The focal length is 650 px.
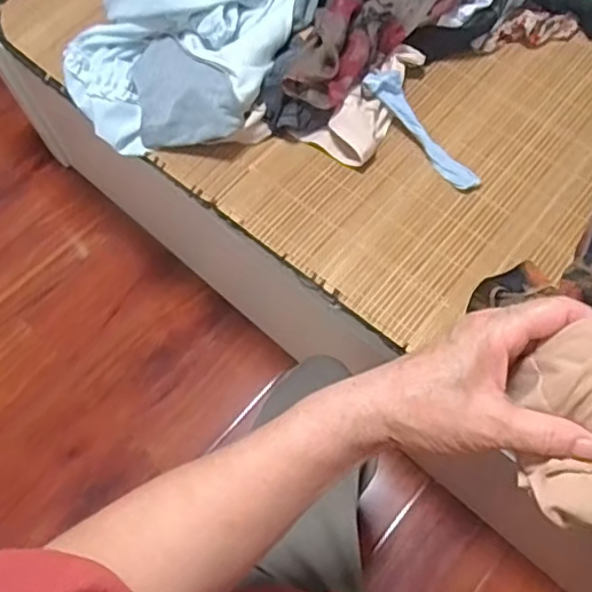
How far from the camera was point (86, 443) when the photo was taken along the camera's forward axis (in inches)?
43.72

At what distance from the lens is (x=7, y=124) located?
53.93 inches

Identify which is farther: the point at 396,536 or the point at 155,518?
the point at 396,536

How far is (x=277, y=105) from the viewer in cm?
78.9

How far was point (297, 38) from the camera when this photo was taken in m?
0.811

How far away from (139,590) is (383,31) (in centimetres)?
71.0

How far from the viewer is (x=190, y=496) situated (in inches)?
13.96

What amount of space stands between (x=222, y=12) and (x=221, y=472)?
608 millimetres

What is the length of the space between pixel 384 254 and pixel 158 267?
58.7cm

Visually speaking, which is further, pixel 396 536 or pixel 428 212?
pixel 396 536

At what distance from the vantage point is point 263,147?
817mm

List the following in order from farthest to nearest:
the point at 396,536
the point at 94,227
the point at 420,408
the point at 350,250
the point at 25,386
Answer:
the point at 94,227 → the point at 25,386 → the point at 396,536 → the point at 350,250 → the point at 420,408

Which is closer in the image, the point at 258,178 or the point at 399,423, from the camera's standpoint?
the point at 399,423

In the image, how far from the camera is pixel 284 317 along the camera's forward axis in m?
1.185

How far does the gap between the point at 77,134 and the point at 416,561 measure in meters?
0.974

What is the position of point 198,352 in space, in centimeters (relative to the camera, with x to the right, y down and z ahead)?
(-17.4, 9.9, 117.6)

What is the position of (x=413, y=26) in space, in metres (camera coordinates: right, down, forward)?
(0.149, -0.341, 0.801)

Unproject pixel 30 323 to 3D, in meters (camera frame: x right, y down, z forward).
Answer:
(-0.482, 0.049, 1.194)

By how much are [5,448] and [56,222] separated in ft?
1.433

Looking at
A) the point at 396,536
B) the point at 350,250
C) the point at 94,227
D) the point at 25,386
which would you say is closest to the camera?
the point at 350,250

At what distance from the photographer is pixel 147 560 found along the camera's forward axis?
339mm

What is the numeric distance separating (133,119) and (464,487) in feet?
2.426

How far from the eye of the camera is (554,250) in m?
0.745
